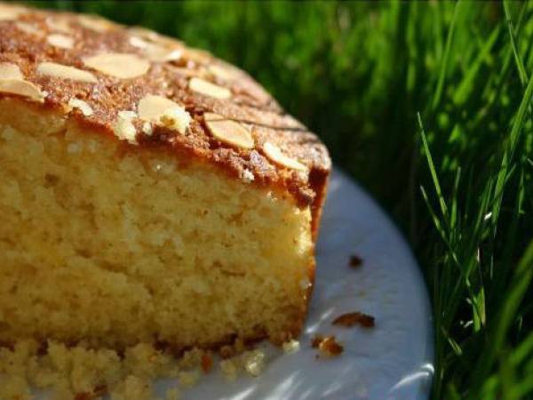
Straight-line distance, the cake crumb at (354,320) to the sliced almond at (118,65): 98 millimetres.
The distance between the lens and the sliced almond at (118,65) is 336 millimetres.
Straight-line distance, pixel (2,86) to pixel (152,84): 44 millimetres.
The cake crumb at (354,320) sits 324 millimetres from the camera.
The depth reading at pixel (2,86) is 308 millimetres.
